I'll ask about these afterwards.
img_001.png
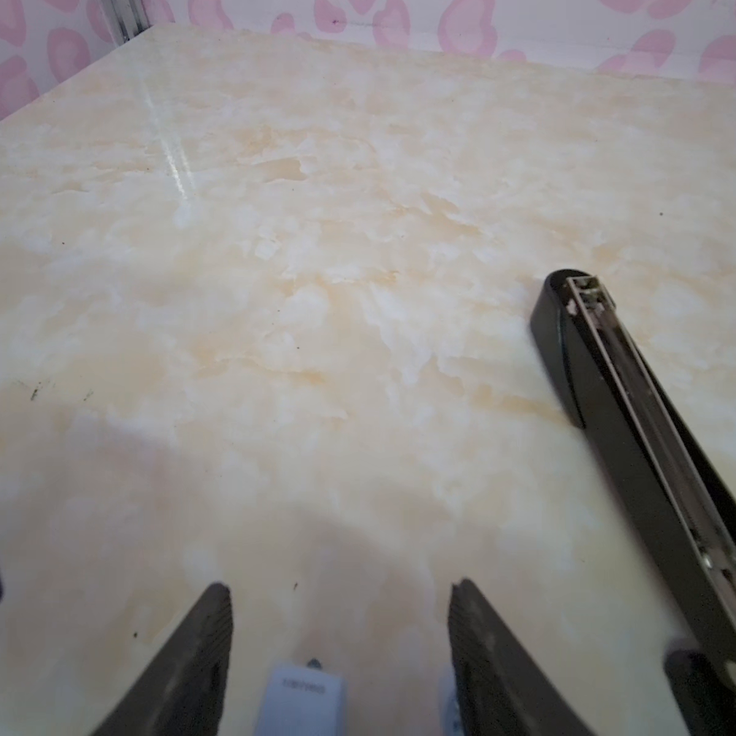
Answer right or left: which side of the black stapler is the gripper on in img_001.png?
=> left
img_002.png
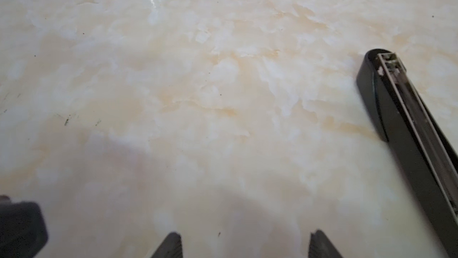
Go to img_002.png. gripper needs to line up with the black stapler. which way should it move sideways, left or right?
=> right
